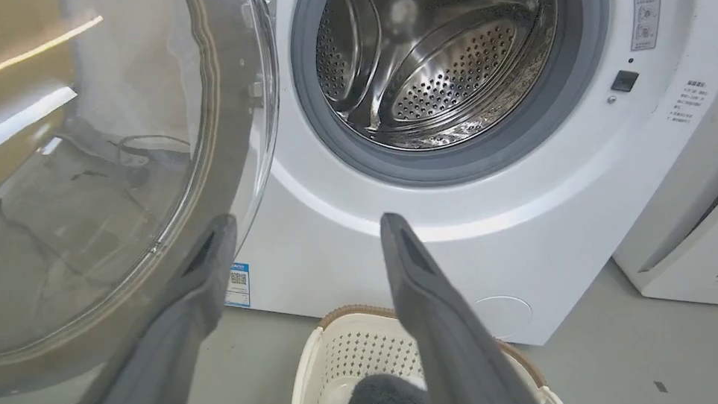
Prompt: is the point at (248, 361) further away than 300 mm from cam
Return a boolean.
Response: True

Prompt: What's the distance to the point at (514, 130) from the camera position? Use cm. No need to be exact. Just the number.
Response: 48

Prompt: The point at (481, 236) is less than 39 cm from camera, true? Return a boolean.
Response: False

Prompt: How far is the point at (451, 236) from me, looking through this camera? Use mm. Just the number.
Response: 535

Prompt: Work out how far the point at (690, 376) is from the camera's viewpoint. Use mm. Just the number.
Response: 699

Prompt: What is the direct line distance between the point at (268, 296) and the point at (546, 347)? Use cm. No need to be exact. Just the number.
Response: 52

